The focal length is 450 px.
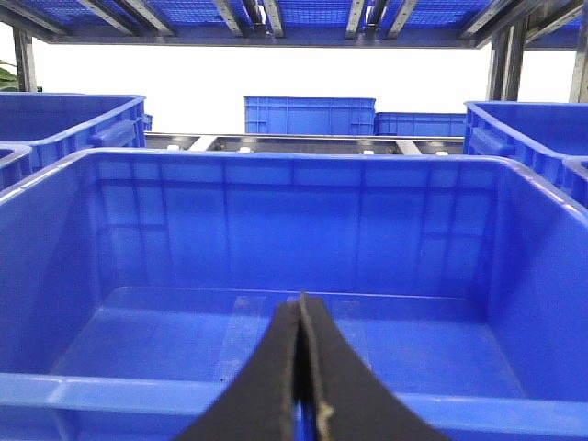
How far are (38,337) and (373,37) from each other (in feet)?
6.62

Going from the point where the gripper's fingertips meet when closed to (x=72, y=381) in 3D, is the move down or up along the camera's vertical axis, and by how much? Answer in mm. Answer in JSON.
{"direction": "down", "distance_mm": 35}

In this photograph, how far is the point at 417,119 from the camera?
184.1 cm

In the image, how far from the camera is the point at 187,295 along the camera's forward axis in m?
0.50

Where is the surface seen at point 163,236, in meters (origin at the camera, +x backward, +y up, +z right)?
(-0.487, -0.028, -0.137)

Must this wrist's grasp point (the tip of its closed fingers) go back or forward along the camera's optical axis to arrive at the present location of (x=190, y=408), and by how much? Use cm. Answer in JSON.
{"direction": "forward", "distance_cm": 4.8}

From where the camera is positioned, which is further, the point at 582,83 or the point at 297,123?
the point at 297,123

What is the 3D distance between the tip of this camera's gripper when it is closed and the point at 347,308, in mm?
378

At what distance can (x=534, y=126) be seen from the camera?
76.2 cm

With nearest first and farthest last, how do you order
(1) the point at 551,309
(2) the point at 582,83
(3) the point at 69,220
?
(1) the point at 551,309 → (3) the point at 69,220 → (2) the point at 582,83

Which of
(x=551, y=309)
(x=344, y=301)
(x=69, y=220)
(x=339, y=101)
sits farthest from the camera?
(x=339, y=101)

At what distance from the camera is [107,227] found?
479 mm

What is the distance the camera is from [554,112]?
29.64 inches

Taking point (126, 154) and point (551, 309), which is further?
point (126, 154)

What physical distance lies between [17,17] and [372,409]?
215.2 centimetres

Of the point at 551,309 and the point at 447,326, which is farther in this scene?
the point at 447,326

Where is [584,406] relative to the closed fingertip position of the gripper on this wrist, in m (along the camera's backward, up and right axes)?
(-0.048, -0.039, 0.103)

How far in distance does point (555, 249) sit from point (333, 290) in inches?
9.02

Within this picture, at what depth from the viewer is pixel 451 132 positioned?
5.992 feet

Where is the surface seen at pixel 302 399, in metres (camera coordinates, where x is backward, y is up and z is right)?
(-0.097, -0.040, 0.002)

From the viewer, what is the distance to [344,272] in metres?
0.49

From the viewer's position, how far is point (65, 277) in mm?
412

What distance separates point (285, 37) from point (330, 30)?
0.675 ft

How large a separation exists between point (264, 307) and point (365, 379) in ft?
1.36

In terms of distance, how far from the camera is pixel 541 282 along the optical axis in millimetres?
361

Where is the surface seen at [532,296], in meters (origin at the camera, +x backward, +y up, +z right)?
(-0.375, -0.071, 0.198)

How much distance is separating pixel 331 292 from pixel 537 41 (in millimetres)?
2041
